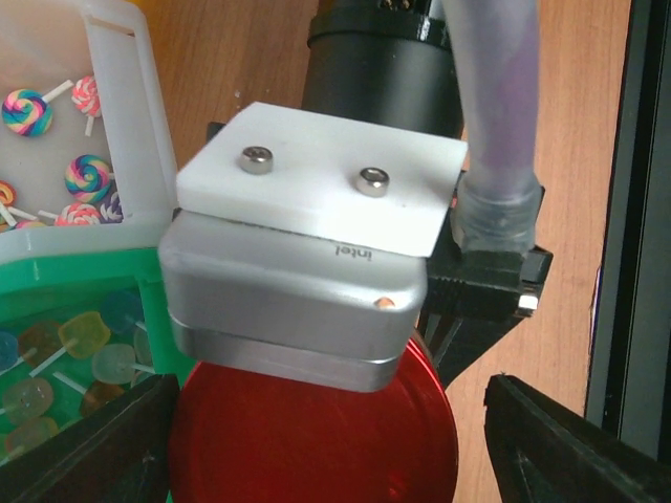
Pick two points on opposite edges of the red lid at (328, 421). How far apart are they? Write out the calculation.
Real size ~ 5.8 cm
Opposite edges: (174, 421), (453, 421)
Size in the image = 453 - 174 = 279 px
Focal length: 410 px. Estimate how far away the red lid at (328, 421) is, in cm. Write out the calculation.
Distance = focal length * real size / size in the image = 410 * 5.8 / 279 = 8.5 cm
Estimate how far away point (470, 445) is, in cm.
20.8
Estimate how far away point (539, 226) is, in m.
0.216
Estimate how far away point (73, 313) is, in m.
0.205
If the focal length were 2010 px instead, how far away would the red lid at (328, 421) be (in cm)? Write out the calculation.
Distance = focal length * real size / size in the image = 2010 * 5.8 / 279 = 41.8 cm
